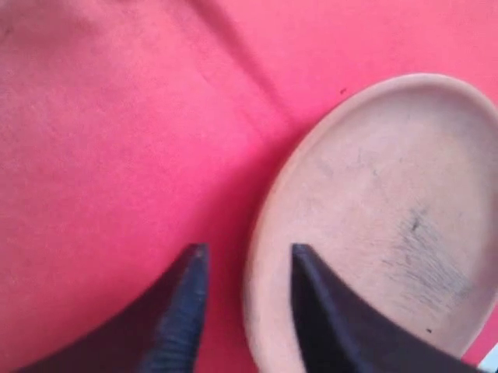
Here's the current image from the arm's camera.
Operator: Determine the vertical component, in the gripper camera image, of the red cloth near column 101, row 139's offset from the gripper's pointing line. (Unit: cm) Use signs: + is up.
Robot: 3.9
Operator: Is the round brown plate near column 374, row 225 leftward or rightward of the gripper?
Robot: right
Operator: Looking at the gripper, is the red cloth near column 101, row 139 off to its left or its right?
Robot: left
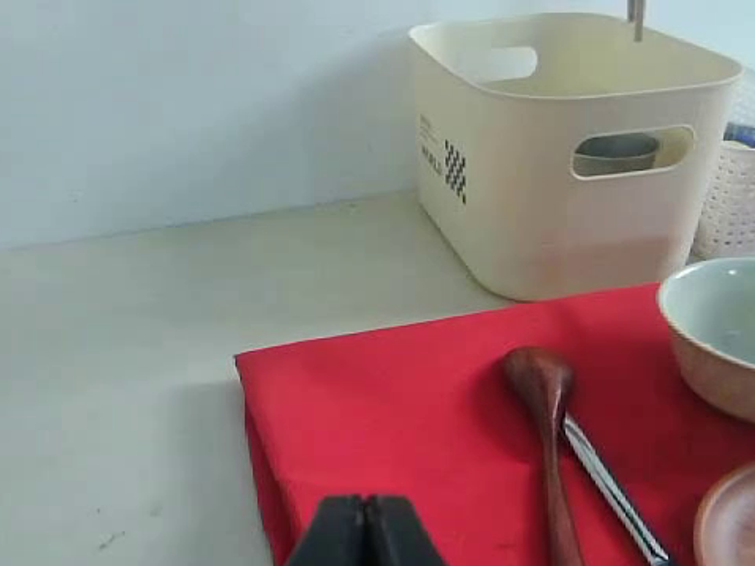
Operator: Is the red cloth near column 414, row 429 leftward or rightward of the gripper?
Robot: right
